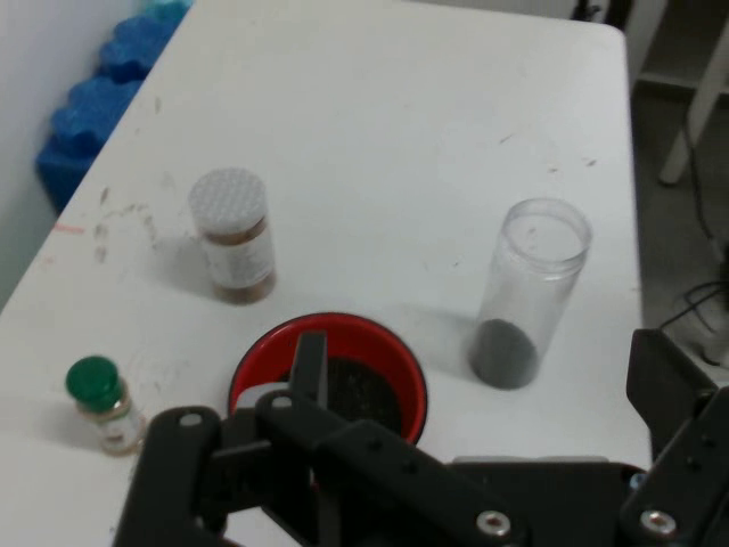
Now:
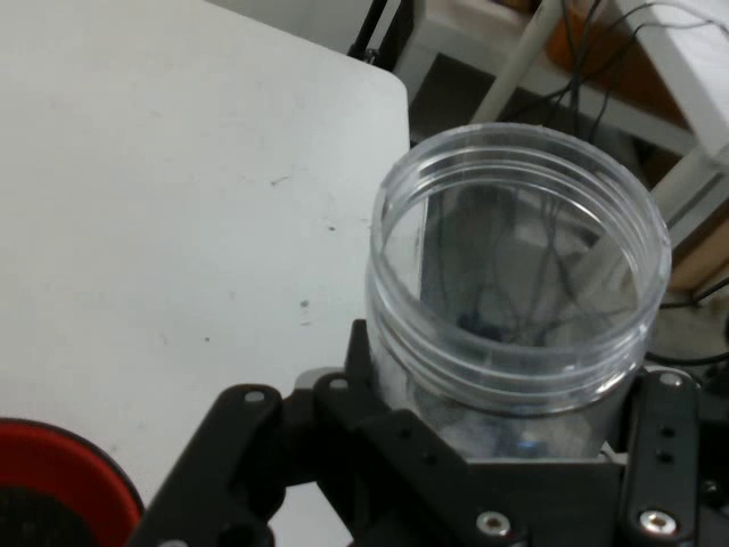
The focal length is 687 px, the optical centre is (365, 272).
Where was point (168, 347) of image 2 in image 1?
[429, 271]
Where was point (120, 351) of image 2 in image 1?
[397, 276]
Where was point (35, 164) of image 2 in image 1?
[330, 157]
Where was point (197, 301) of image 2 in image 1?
[448, 238]
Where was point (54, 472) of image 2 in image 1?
[363, 345]
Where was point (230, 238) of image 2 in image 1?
[469, 189]
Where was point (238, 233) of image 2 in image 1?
[475, 184]
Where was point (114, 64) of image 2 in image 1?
[374, 74]
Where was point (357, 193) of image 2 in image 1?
[576, 137]
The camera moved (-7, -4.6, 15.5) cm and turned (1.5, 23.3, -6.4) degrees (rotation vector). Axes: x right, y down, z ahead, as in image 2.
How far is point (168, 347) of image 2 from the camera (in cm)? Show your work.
Same point in image 1: (429, 271)
Lens distortion: small
Corrected for the turn = (429, 271) rotated by (-1.5, -23.3, 6.4) degrees = (141, 281)
Disparity in y = 281 - 347 = -66 px
Pixels from centre = 281 - 272 = 9 px
Depth = (focal length * move down - pixels from centre * move ahead) / disparity = (687 * (-4.6) - 9 * 15.5) / (-66) = (-3160.2 - 139.5) / (-66) = -3299.7 / (-66) = 50.0 cm
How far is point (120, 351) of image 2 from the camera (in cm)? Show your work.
Same point in image 1: (397, 276)
Lens distortion: small
Corrected for the turn = (397, 276) rotated by (-1.5, -23.3, 6.4) degrees = (105, 282)
Disparity in y = 282 - 351 = -69 px
Pixels from centre = 282 - 272 = 10 px
Depth = (focal length * move down - pixels from centre * move ahead) / disparity = (687 * (-4.6) - 10 * 15.5) / (-69) = (-3160.2 - 155) / (-69) = -3315.2 / (-69) = 48.0 cm
